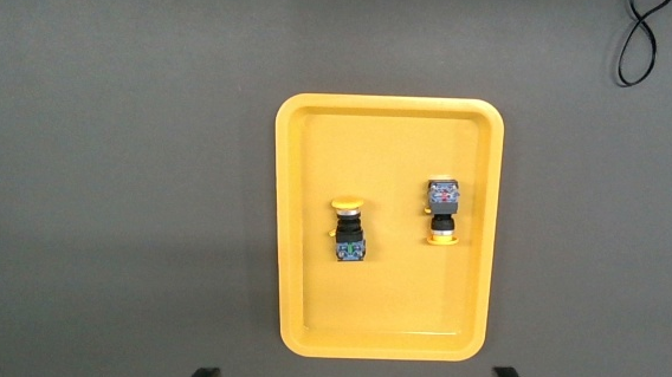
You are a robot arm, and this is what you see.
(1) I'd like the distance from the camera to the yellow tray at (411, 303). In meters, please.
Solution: about 0.612 m
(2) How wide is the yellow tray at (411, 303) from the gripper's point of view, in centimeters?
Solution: about 26.3 cm
